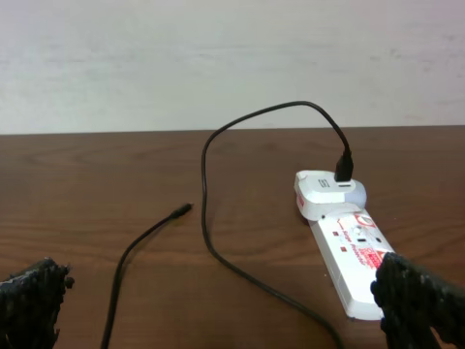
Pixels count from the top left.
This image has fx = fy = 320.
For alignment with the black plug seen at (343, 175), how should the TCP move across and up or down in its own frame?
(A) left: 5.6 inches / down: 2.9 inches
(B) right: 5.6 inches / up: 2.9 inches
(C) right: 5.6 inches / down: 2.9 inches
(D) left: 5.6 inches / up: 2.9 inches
C
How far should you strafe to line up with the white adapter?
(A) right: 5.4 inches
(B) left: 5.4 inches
A
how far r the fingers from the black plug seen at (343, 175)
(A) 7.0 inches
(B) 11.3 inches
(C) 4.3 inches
B
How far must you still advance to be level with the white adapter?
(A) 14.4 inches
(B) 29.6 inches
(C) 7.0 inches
C
